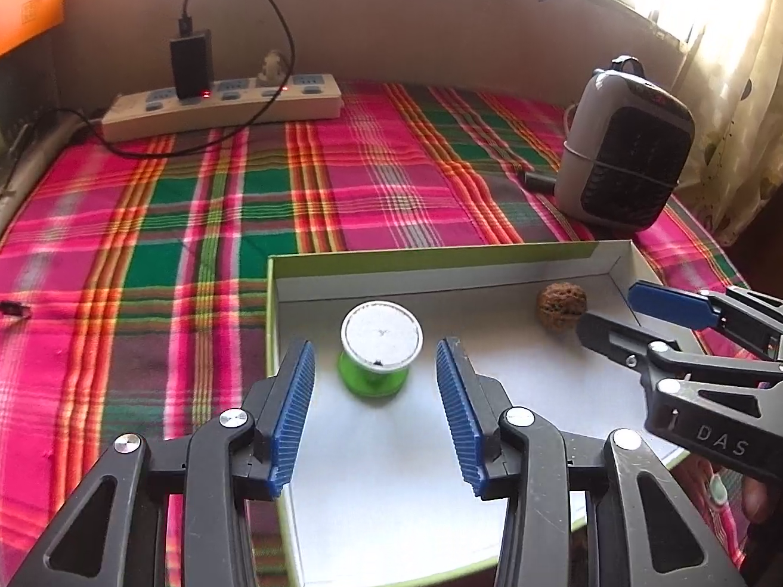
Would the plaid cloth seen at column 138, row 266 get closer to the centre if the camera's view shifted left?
yes

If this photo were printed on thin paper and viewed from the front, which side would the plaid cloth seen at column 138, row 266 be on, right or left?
left

